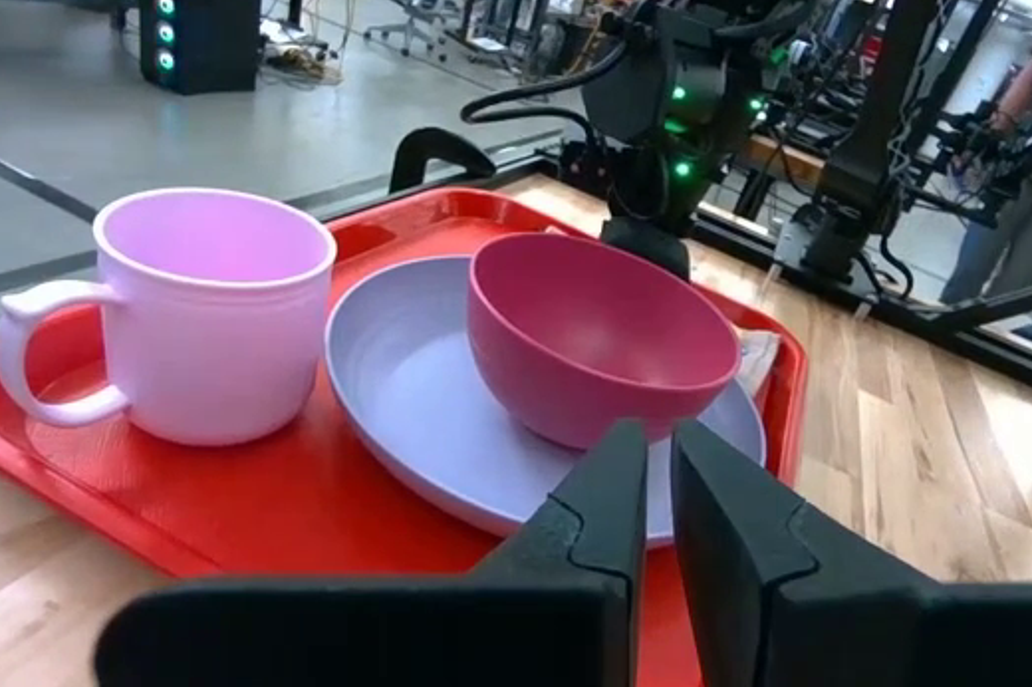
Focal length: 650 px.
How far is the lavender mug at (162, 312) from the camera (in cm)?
28.5
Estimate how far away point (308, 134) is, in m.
3.005
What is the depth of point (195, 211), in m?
0.290
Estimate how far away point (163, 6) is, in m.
2.772
